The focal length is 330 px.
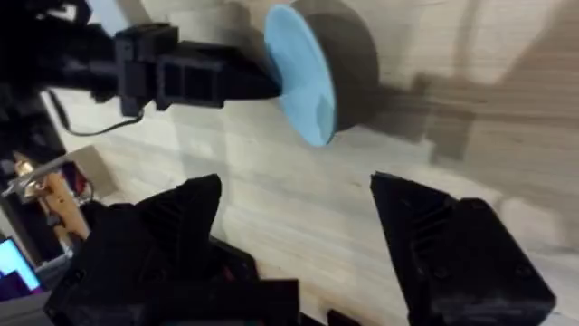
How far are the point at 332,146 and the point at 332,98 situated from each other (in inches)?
3.81

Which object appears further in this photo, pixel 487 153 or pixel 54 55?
pixel 54 55

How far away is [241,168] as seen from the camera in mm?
417

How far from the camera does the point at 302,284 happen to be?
1.458ft

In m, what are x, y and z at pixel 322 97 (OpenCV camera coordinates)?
(0.021, -0.045, 0.245)

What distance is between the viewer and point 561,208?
8.58 inches

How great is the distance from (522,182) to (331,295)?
0.879 ft

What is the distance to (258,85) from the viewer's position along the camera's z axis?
0.956 feet

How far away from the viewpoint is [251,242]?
477mm

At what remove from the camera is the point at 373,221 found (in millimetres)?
322

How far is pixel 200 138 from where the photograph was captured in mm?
443

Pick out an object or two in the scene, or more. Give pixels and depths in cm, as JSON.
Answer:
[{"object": "plate", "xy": [303, 77], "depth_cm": 27.1}]

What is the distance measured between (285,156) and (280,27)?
5.49 inches

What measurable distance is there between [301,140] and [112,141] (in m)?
0.462

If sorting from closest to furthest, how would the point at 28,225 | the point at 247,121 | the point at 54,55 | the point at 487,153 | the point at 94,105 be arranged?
the point at 487,153 < the point at 54,55 < the point at 247,121 < the point at 94,105 < the point at 28,225

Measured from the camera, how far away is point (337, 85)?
0.923 ft

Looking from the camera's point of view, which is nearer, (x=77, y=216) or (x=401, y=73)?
(x=401, y=73)

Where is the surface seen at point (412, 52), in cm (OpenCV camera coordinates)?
(8.4, -7.4, 23.4)
